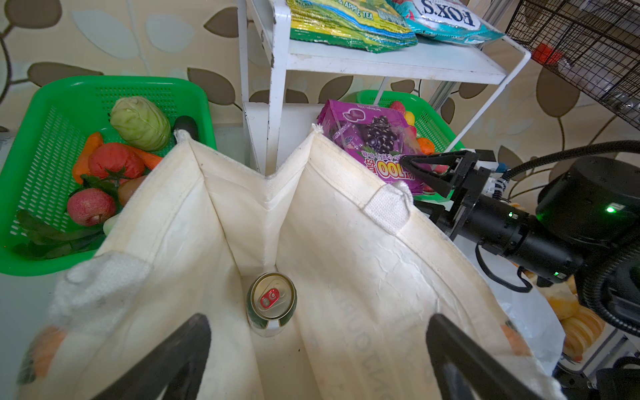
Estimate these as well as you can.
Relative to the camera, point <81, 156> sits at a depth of 40.1 cm.
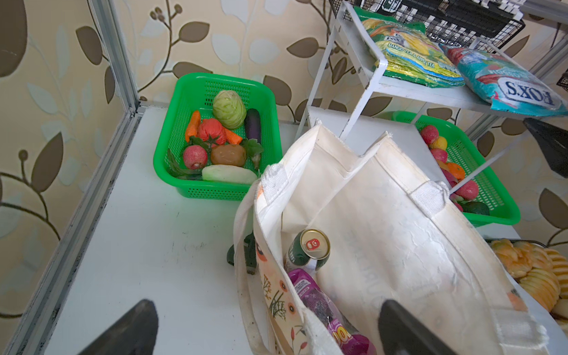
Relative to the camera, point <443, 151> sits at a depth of 75.3 cm.
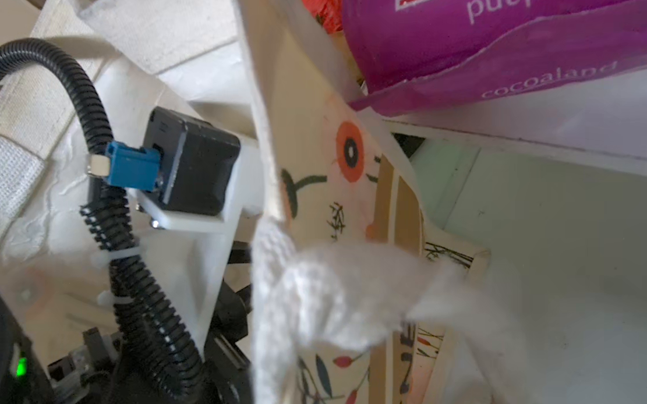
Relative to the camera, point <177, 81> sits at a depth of 14.3 cm.
